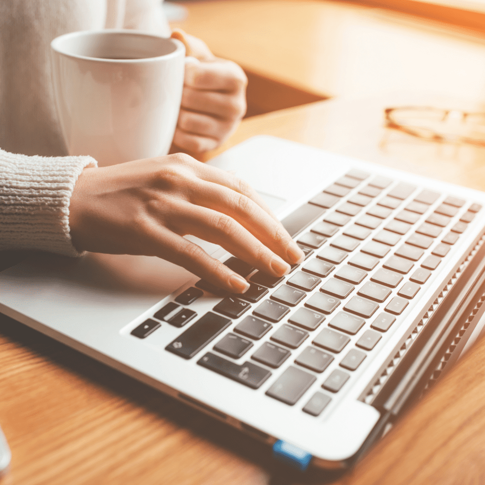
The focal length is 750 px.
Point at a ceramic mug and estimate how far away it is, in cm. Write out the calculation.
Location: (117, 93)
Edge pixels: (87, 31), (149, 157)
Size in the image = sqrt((149 - 87)**2 + (157 - 31)**2) = 140 px
Actual size ~ 10.4 cm
Distance = focal length * actual size / size in the image = 750 * 10.4 / 140 = 55.7 cm
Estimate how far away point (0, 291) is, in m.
0.46
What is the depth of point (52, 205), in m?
0.48
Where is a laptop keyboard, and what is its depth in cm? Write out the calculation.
Location: (322, 290)
Edge pixels: (206, 368), (461, 198)
Size in the image = sqrt((461 - 206)**2 + (368 - 198)**2) = 306 px
Actual size ~ 19.0 cm
Distance = focal length * actual size / size in the image = 750 * 19.0 / 306 = 46.6 cm
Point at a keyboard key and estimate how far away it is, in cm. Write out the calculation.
Location: (236, 370)
Edge pixels: (200, 359), (265, 379)
Size in the image = sqrt((265 - 200)**2 + (379 - 359)**2) = 68 px
Actual size ~ 3.8 cm
Distance = focal length * actual size / size in the image = 750 * 3.8 / 68 = 41.9 cm
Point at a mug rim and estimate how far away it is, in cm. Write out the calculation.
Location: (116, 31)
Edge pixels: (50, 42), (184, 48)
Size in the image = sqrt((184 - 50)**2 + (48 - 42)**2) = 134 px
Actual size ~ 10.1 cm
Distance = focal length * actual size / size in the image = 750 * 10.1 / 134 = 56.5 cm
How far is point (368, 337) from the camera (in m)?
0.43
